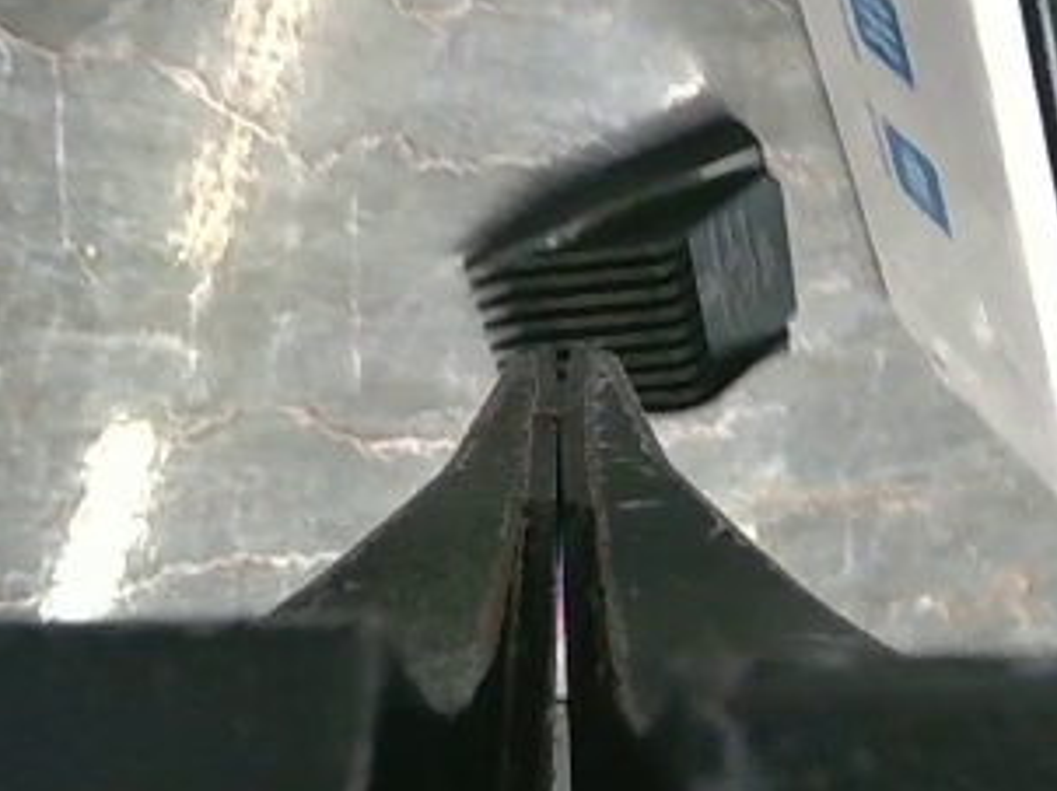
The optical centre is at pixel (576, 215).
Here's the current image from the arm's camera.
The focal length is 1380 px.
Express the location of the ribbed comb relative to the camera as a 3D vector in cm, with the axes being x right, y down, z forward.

(1.1, 1.0, 22.4)

